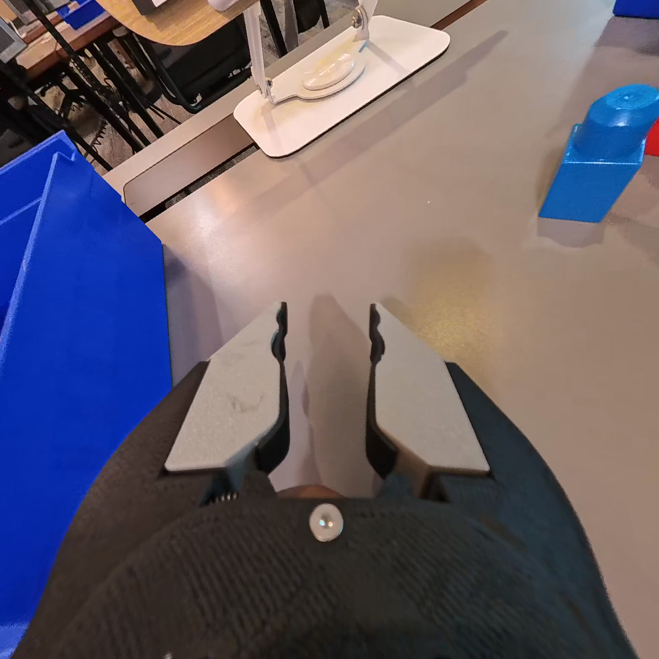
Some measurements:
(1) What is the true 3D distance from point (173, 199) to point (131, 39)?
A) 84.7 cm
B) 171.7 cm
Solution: B)
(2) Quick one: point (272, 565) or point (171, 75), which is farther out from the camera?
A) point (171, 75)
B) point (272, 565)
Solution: A)
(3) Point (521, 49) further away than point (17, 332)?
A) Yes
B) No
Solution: A)
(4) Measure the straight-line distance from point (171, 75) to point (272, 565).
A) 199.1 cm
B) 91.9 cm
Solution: A)
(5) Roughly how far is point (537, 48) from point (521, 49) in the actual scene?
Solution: 1.2 cm.
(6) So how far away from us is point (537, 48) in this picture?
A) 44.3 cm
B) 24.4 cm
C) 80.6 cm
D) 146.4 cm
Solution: B)
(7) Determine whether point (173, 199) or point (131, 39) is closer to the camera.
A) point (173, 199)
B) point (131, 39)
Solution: A)
